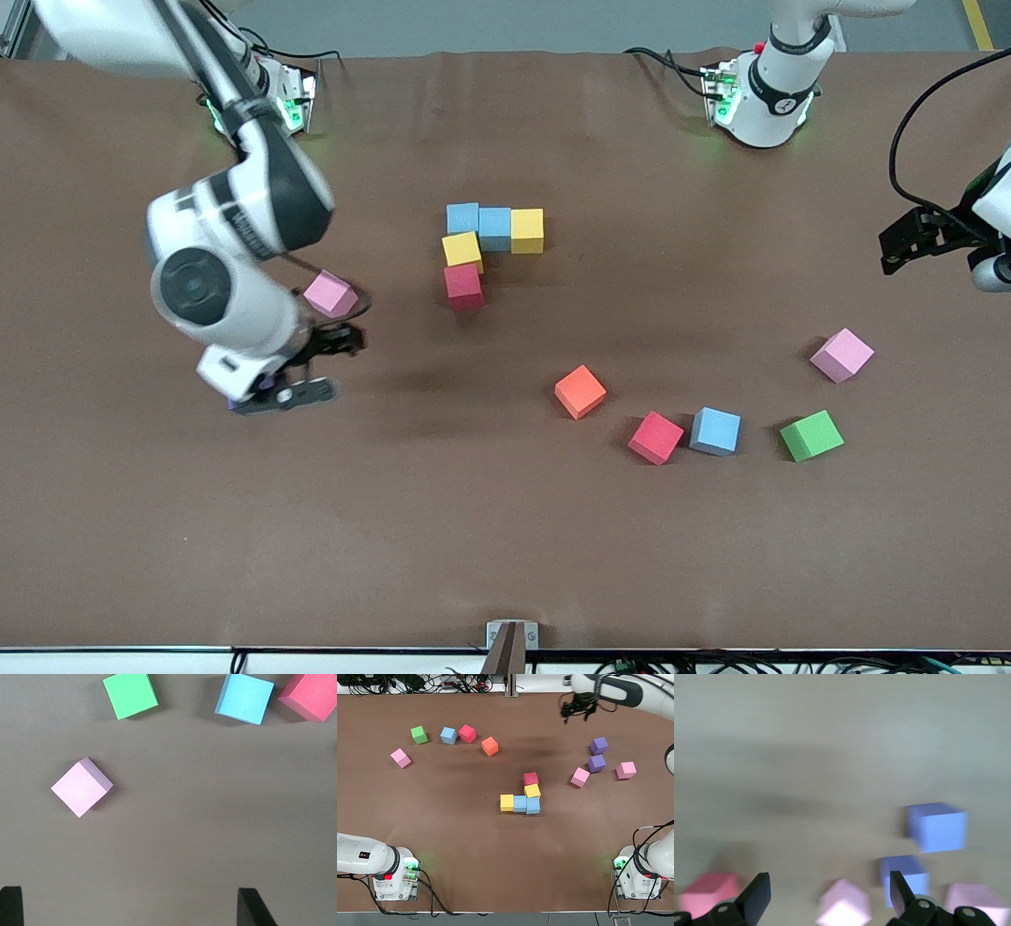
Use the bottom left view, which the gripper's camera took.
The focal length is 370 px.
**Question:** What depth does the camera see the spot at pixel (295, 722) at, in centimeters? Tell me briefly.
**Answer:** The depth of the spot at pixel (295, 722) is 56.8 cm.

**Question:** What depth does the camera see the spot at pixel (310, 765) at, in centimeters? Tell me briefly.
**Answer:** The depth of the spot at pixel (310, 765) is 58.3 cm.

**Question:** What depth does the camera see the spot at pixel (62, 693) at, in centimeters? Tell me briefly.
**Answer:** The depth of the spot at pixel (62, 693) is 55.9 cm.

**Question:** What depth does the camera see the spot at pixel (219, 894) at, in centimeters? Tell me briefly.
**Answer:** The depth of the spot at pixel (219, 894) is 63.5 cm.

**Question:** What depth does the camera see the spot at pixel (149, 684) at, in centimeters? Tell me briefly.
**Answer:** The depth of the spot at pixel (149, 684) is 49.9 cm.

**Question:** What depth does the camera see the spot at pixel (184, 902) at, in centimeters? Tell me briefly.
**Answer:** The depth of the spot at pixel (184, 902) is 63.9 cm.

